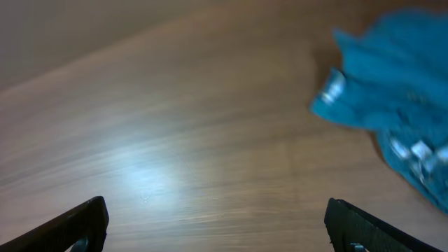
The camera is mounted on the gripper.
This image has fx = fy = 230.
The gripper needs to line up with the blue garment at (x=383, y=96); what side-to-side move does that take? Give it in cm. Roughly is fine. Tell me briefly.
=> Approximately 21 centimetres to the right.
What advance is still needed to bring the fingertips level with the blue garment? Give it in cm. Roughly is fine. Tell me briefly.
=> Still 22 centimetres.
